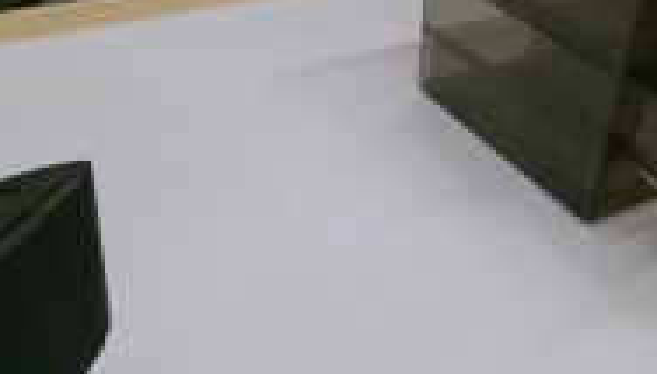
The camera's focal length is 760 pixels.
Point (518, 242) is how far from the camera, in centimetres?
Roughly 29.5cm from the viewpoint.
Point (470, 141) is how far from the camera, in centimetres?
Roughly 35.7cm from the viewpoint.
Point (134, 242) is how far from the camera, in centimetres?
Roughly 29.8cm from the viewpoint.
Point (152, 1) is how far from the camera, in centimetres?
Roughly 50.2cm from the viewpoint.
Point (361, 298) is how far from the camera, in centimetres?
Roughly 27.1cm from the viewpoint.
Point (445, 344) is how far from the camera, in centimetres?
Roughly 25.3cm from the viewpoint.
